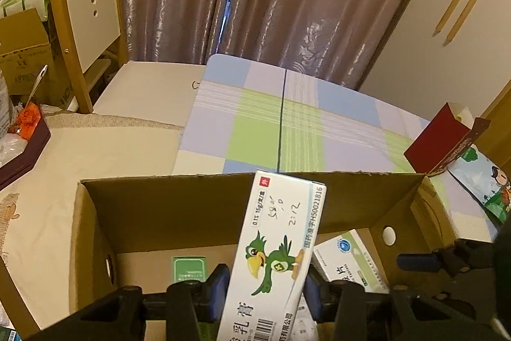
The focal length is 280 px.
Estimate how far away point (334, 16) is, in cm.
112.8
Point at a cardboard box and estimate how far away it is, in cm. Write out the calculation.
Location: (281, 221)
Opposite edges: (235, 255), (306, 272)
Apparent size = √((306 − 235)² + (272 − 255)²) = 73 px
Real size ≈ 3.4 cm
Depth = focal length × real size / apparent size = 280 × 3.4 / 73 = 13.0 cm
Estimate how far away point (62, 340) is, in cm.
5.1
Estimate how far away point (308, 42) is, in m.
1.27
